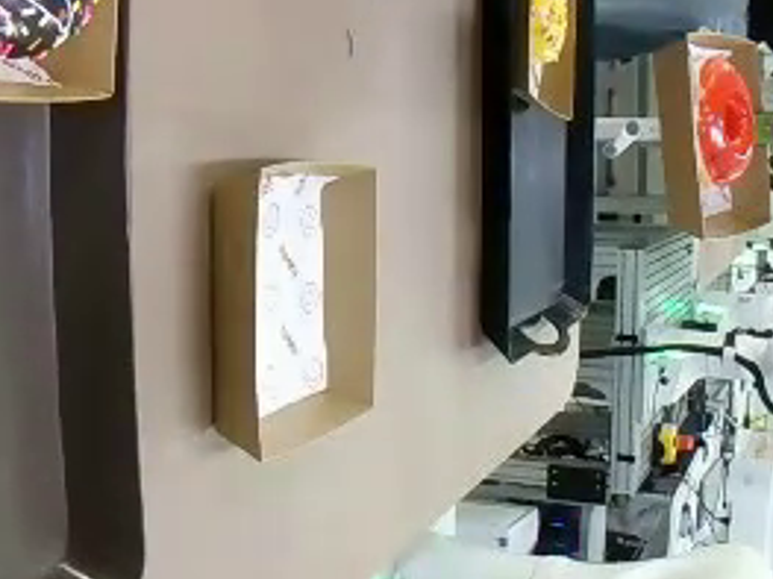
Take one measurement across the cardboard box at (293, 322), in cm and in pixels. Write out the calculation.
True span: about 15.2 cm
Edge pixels: (293, 163), (293, 448)
Apparent span = 448 - 163 = 285 px
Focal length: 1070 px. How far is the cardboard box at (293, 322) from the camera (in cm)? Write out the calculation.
Distance from the camera = focal length * true span / apparent span = 1070 * 15.2 / 285 = 57.1 cm
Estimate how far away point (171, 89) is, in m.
0.467
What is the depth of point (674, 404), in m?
2.766
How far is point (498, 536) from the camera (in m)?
2.478
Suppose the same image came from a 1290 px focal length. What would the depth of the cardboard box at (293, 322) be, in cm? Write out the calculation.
Distance from the camera = focal length * true span / apparent span = 1290 * 15.2 / 285 = 68.8 cm
